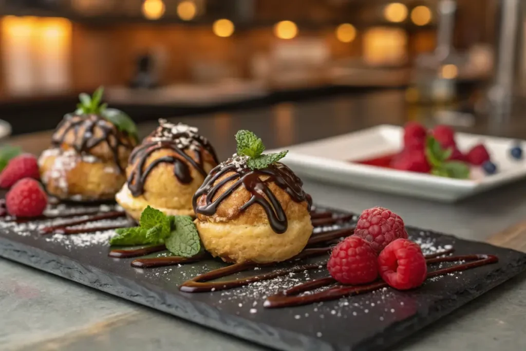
Operator: For the raspberry near (x=353, y=262) and the mint leaf garnish near (x=106, y=112), whose distance to the camera is larger? Answer in a sentence.
Robot: Out of the raspberry near (x=353, y=262) and the mint leaf garnish near (x=106, y=112), the one further from the camera is the mint leaf garnish.
Operator: What's the distance between the cream puff near (x=253, y=212) and the raspberry near (x=353, y=262)? Answer in a sentence.
Robot: The cream puff near (x=253, y=212) and the raspberry near (x=353, y=262) are 5.6 centimeters apart.
Operator: Taking the spot at pixel (x=305, y=210) as the closer one, how much farther is the spot at pixel (x=65, y=185)? Answer in a sentence.
Robot: With the spot at pixel (x=305, y=210) set to zero depth, the spot at pixel (x=65, y=185) sits at 8.7 centimeters.
Operator: Need to know the nearer one: the spot at pixel (x=370, y=136) or the cream puff near (x=253, y=212). Answer in a sentence.
Robot: In this photo, of the spot at pixel (x=370, y=136) and the cream puff near (x=253, y=212), the one closer to the camera is the cream puff near (x=253, y=212).
